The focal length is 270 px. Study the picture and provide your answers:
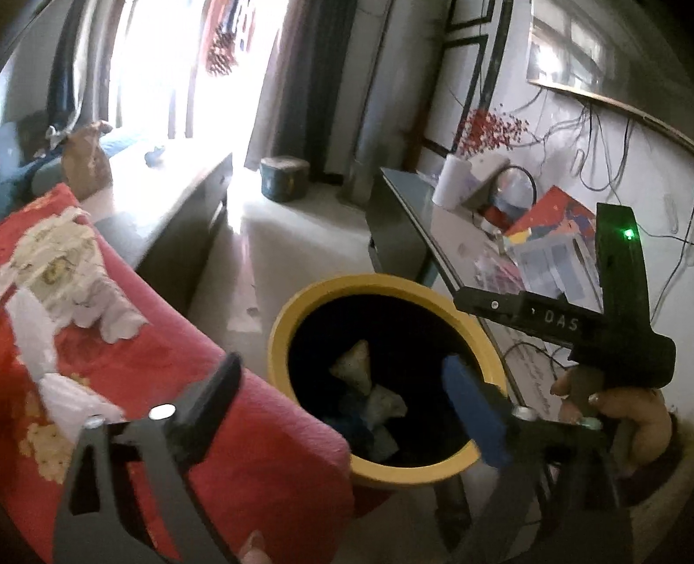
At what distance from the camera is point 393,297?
37.0 cm

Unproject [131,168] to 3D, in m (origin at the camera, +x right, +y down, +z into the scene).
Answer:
(-0.895, -0.476, 0.785)

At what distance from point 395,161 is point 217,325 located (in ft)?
4.773

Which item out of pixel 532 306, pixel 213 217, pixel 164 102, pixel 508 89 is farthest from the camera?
pixel 164 102

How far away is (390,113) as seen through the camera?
1405 mm

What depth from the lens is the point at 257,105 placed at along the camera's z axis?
4.875 feet

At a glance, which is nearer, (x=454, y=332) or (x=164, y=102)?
(x=454, y=332)

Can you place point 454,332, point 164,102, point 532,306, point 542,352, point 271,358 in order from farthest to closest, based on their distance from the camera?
1. point 164,102
2. point 542,352
3. point 454,332
4. point 271,358
5. point 532,306

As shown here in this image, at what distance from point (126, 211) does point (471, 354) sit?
33.38 inches

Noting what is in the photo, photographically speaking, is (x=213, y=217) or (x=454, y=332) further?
(x=213, y=217)

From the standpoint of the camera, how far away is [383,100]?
4.434ft

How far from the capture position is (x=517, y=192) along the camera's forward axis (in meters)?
0.793

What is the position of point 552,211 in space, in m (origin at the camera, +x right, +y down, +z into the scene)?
(0.617, -0.213, 0.622)

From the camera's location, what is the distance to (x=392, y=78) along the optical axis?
4.093 ft

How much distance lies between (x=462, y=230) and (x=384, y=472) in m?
0.758

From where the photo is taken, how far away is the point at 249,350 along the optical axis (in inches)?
31.90

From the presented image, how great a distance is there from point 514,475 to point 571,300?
0.635 metres

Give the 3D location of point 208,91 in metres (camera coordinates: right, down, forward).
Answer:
(-1.326, -1.830, 1.870)

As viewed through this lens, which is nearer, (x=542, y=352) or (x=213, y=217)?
(x=542, y=352)

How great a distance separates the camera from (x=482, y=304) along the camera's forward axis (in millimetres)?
183

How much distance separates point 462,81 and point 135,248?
64.40 inches

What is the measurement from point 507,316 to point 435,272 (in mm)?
550

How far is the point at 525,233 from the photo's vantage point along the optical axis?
68.6cm
